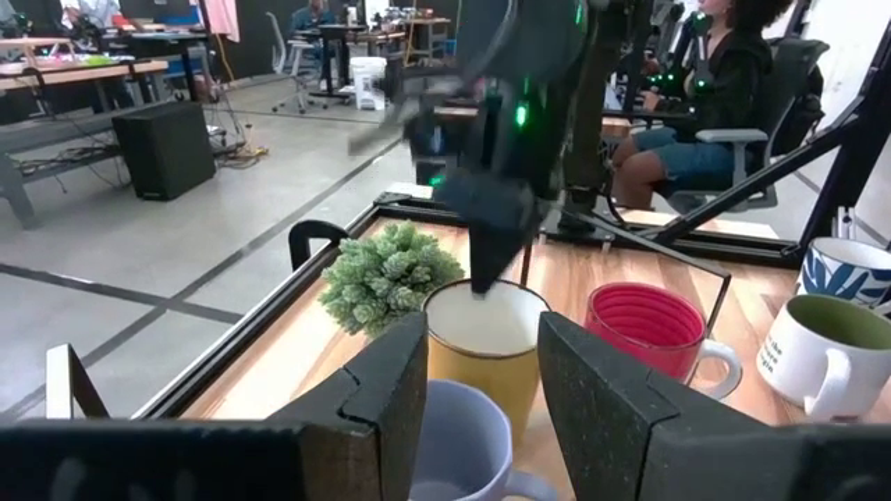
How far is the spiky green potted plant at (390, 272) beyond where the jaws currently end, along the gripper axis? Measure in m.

About 0.325 m, forward only.

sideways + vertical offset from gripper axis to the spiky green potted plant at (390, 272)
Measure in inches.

Move 2.7 in to the left and 4.6 in down.

